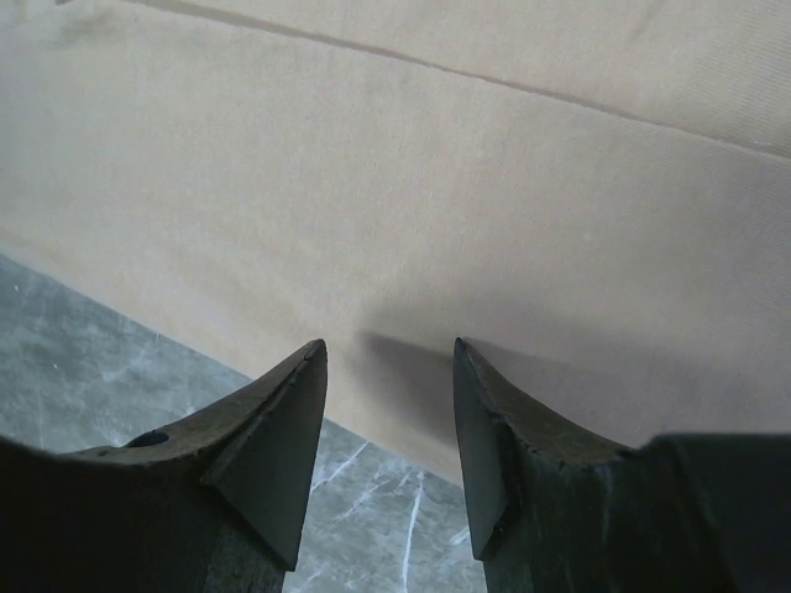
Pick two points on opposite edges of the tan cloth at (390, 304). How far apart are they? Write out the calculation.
Actual span ≈ 12.9 cm
Endpoints: (381, 444), (406, 61)
Span in the image = sqrt((406 - 381)^2 + (444 - 61)^2) = 384 px
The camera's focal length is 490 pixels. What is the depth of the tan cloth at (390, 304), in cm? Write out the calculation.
Depth = focal length * actual span / span in the image = 490 * 12.9 / 384 = 16.5 cm
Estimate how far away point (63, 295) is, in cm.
23.3
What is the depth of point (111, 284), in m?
0.21
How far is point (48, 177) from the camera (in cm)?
21.1
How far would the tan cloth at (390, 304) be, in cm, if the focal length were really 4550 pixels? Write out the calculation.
Depth = focal length * actual span / span in the image = 4550 * 12.9 / 384 = 152.9 cm
